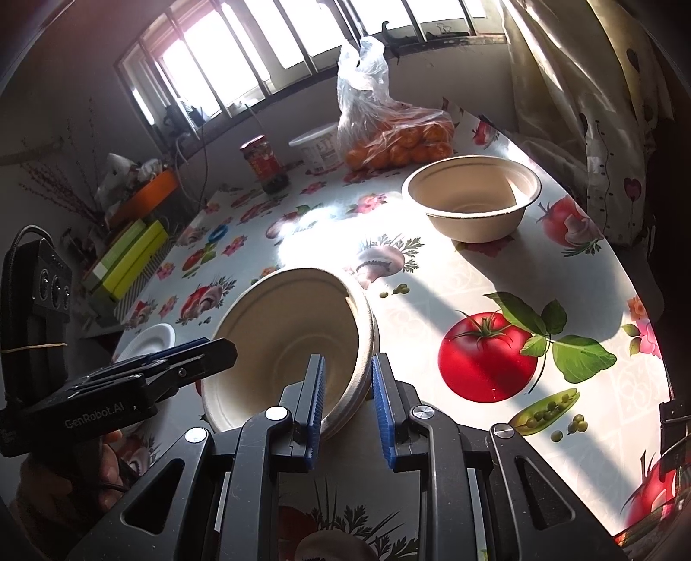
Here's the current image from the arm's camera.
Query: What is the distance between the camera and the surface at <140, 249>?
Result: Approximately 581 mm.
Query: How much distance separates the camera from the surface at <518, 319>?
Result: Approximately 158 mm.
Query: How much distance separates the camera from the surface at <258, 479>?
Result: Approximately 51 mm.
